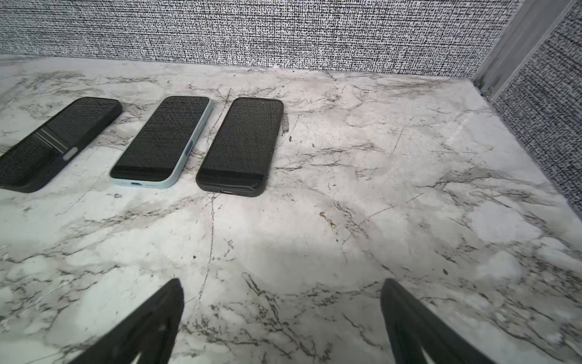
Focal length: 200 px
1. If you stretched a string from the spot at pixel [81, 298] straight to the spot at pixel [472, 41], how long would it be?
58.3 centimeters
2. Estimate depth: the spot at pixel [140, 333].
6.7 centimeters
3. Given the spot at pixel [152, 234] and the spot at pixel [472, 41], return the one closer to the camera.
The spot at pixel [152, 234]
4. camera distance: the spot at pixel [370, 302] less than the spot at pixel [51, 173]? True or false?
True
